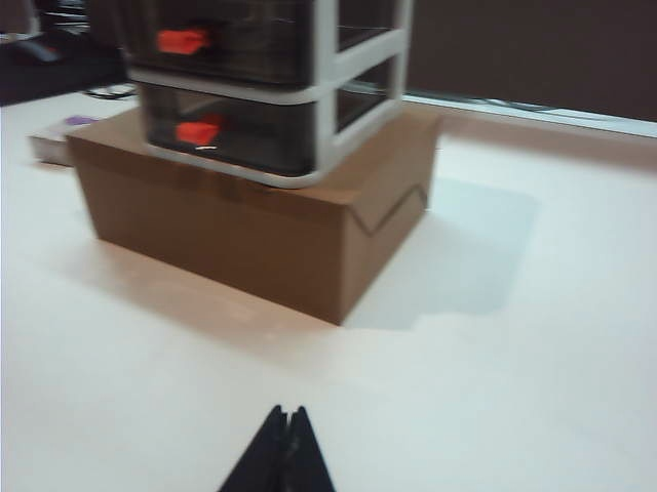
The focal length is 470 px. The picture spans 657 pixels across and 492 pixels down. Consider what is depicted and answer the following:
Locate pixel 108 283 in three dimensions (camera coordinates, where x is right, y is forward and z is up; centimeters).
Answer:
(-16.6, 34.5, -2.9)

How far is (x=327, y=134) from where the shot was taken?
27.4 centimetres

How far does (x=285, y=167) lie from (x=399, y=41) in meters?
0.14

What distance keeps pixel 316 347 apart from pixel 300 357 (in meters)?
0.01

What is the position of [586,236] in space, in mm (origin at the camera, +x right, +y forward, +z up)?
(213, 396, 7)

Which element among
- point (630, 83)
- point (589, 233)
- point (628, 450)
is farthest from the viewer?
point (630, 83)

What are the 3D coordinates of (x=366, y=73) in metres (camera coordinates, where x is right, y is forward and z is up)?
(0.023, 0.337, 0.124)

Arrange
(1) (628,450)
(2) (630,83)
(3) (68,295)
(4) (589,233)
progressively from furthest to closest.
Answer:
(2) (630,83) → (4) (589,233) → (3) (68,295) → (1) (628,450)

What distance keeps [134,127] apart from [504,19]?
452 mm

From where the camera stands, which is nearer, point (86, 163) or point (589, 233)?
point (86, 163)

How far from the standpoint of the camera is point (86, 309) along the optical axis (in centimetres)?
32.2

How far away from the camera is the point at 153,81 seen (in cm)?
27.0

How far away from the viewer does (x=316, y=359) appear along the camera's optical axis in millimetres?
285

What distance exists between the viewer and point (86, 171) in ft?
1.16

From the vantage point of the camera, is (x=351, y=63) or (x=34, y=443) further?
(x=351, y=63)

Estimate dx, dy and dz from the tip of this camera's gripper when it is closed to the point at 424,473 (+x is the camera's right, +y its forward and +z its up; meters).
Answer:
(0.052, 0.130, -0.073)

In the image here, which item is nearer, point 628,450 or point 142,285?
point 628,450

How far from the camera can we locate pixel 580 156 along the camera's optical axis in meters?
0.53

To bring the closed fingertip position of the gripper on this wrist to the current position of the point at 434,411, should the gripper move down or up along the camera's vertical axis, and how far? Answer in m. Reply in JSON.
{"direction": "down", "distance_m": 0.054}

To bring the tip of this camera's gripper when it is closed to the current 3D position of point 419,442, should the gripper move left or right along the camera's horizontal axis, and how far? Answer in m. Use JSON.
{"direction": "right", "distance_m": 0.052}

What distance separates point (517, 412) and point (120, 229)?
31.0cm

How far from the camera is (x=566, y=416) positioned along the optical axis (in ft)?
0.82

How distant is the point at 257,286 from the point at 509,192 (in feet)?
0.91

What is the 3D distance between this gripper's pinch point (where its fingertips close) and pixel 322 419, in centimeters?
16.4

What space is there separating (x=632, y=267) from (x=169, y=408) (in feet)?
1.13

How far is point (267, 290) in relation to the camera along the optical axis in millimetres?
320

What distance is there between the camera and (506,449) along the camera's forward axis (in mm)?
236
